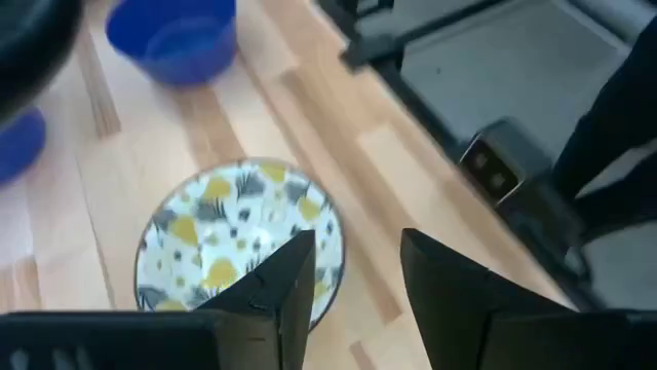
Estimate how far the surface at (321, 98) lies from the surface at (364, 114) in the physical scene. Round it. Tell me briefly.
Around 4 cm, point to point.

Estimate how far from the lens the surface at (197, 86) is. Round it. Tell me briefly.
Roughly 32 cm from the viewpoint.

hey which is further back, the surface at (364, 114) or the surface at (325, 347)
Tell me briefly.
The surface at (364, 114), I'd say.

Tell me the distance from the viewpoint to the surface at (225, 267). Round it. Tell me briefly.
Looks like 23 cm.

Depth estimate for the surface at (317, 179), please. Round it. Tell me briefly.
27 cm from the camera.

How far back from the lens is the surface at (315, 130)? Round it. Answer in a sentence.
It's 29 cm away.

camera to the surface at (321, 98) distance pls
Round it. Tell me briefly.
Around 31 cm.

